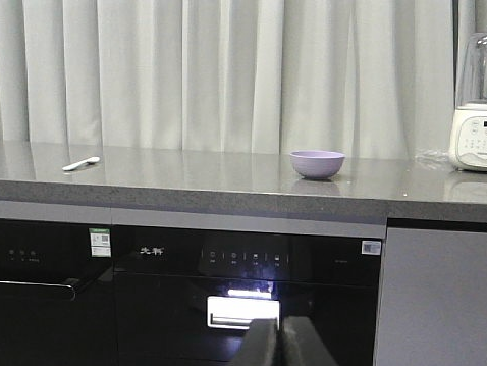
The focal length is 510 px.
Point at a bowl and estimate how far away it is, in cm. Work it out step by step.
Position in the image: (317, 165)
Opposite edges: (292, 164), (341, 164)
Span in the image = 341 - 292 = 49 px
Real span ≈ 11.4 cm
Distance = focal length · real span / span in the image = 510 · 11.4 / 49 = 118.7 cm
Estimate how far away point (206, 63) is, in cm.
161.4
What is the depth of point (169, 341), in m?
1.18
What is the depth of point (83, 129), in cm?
170.5
